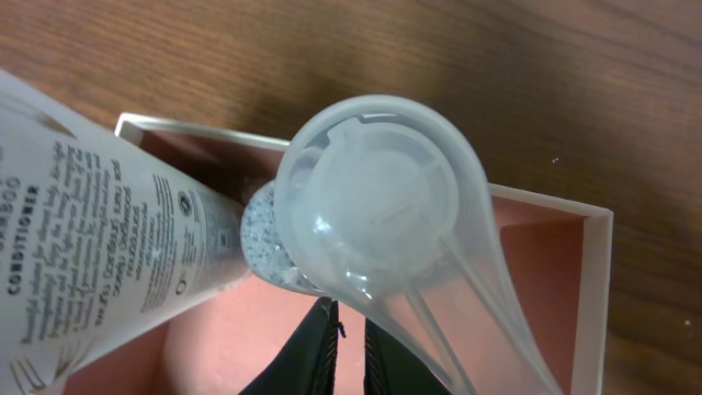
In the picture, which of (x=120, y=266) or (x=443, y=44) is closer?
(x=120, y=266)

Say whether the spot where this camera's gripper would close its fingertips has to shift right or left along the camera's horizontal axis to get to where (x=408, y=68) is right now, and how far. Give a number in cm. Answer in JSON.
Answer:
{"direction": "right", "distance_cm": 4.1}

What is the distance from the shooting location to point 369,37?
23.9cm

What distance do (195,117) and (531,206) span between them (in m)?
0.199

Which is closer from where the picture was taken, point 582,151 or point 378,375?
point 378,375

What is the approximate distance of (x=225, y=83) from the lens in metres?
0.232

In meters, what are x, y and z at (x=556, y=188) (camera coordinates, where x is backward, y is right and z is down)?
(-0.228, 0.135, -0.005)

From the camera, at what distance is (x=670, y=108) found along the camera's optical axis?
0.237 m

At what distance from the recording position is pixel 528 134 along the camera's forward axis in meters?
0.232

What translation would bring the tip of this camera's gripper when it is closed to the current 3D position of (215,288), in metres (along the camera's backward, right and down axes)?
(-0.043, -0.051, 0.001)

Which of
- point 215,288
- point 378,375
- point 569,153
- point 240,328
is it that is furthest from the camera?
point 569,153

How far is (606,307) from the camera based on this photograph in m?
0.125

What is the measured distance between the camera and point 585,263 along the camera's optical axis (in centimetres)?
13.3

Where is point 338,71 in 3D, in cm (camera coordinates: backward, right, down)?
(-23.5, -0.6, -8.2)

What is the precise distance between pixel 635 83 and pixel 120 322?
312 millimetres

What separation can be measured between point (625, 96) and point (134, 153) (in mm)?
289

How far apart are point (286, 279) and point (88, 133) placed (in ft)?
0.229

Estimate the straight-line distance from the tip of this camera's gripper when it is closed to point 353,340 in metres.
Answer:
0.126

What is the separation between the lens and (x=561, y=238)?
15.1 centimetres

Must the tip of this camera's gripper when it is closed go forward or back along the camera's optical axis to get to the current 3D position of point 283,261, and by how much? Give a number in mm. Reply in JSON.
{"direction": "forward", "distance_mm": 23}

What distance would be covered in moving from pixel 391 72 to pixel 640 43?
0.573ft

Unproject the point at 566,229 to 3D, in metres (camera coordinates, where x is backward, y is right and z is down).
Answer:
(-0.148, 0.091, 0.014)

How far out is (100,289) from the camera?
7.4 cm

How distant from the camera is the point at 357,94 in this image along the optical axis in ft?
0.764

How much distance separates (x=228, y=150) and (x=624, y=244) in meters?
0.243

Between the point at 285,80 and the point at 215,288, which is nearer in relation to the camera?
the point at 215,288

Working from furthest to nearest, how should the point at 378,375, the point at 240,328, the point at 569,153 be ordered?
the point at 569,153 > the point at 240,328 > the point at 378,375
